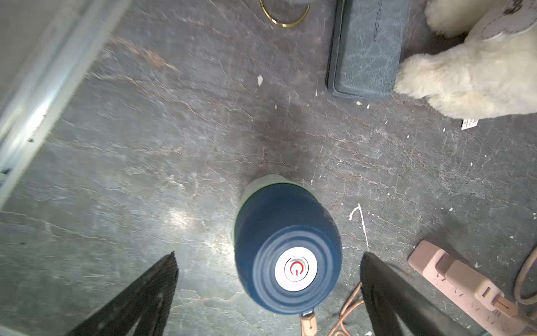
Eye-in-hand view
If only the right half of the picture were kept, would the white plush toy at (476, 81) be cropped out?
no

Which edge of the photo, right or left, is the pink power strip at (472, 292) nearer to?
right

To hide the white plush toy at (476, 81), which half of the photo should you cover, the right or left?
right

